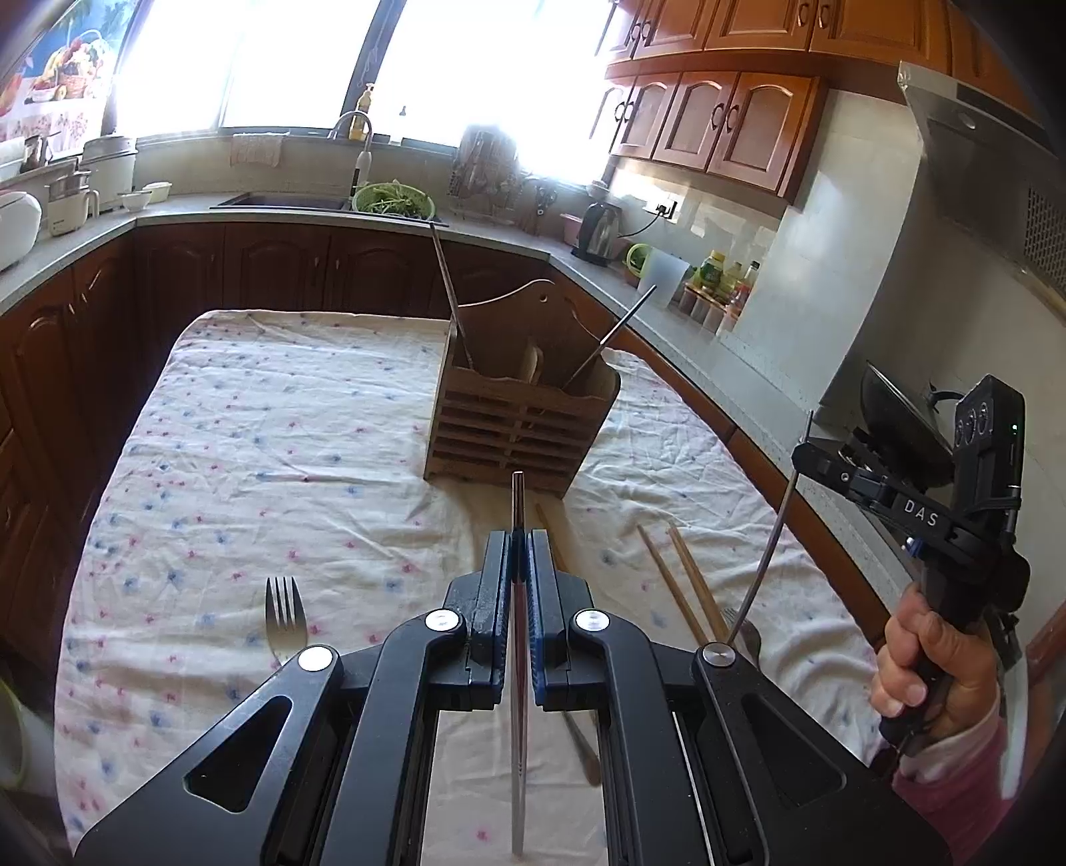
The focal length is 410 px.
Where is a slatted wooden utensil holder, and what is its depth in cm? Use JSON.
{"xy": [514, 433], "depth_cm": 35.5}
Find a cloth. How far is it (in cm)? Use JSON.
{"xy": [267, 453], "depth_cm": 32.8}
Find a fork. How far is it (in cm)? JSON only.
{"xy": [284, 610], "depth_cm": 22.3}
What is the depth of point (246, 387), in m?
0.391
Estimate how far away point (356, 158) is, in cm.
130.2
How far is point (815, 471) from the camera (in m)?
0.196
